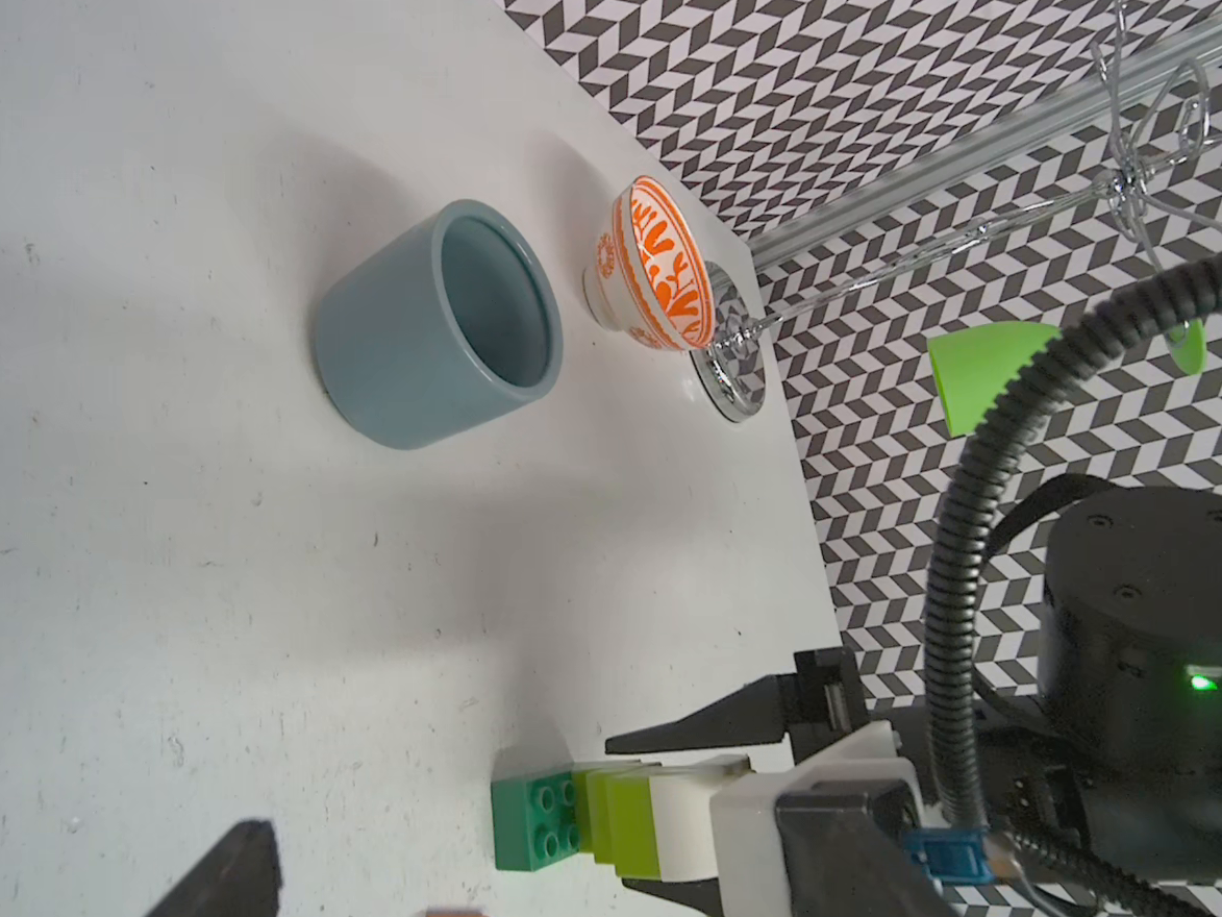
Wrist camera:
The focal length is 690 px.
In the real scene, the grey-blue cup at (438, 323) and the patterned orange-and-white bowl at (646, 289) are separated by 22.7 centimetres, point to point.
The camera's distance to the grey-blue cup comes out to 24.5 centimetres.
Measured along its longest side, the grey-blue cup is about 10.2 centimetres.
